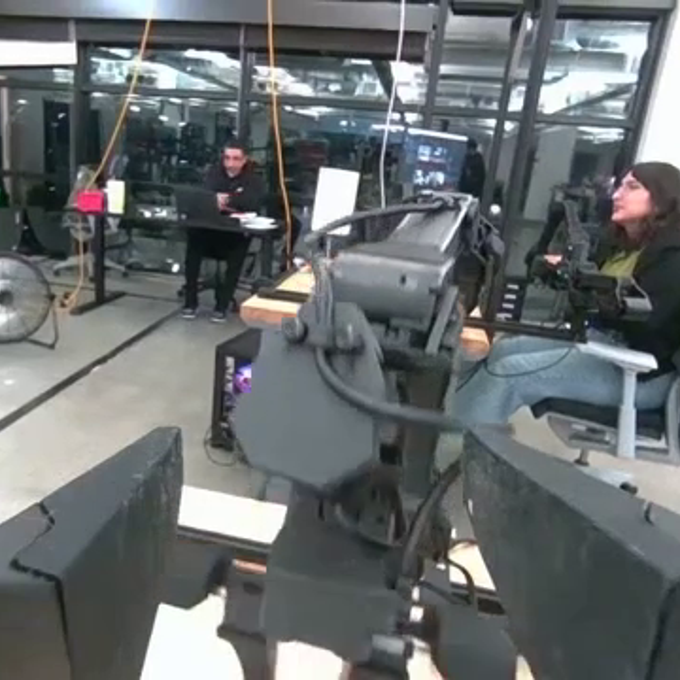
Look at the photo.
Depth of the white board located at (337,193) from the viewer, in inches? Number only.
100.1
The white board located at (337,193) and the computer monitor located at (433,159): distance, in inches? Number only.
36.4
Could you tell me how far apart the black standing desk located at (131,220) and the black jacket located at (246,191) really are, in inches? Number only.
35.6
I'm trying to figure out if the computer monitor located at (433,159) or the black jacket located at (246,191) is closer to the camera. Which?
computer monitor
